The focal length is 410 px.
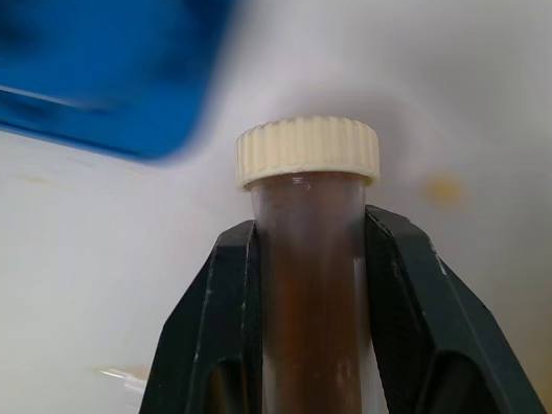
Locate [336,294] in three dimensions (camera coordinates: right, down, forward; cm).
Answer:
(1.2, 1.7, 8.1)

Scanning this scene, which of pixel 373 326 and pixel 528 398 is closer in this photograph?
pixel 528 398

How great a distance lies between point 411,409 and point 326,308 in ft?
0.073

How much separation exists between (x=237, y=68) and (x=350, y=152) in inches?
2.49

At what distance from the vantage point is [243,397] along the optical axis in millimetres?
64

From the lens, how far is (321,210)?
8.2 centimetres

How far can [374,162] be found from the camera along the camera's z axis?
0.293ft

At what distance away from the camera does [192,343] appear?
0.062 metres

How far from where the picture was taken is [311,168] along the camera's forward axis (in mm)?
81

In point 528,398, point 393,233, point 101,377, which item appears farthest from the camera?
point 101,377

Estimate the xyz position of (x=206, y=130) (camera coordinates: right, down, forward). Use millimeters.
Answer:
(-22, -24, 129)

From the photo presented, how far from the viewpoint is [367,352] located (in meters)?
0.084

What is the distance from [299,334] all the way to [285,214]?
0.92 inches

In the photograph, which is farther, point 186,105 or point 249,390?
point 186,105

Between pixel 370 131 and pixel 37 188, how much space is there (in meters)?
0.108

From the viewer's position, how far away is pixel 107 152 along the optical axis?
0.131 meters

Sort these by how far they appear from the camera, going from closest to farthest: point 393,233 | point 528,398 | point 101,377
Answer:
point 528,398
point 393,233
point 101,377

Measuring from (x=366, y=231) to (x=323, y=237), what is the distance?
1.2cm

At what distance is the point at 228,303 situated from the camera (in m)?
0.066

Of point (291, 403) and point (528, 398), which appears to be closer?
point (528, 398)

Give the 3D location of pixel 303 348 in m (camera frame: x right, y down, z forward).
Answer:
(0.005, 0.027, 0.080)

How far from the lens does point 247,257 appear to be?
0.250ft
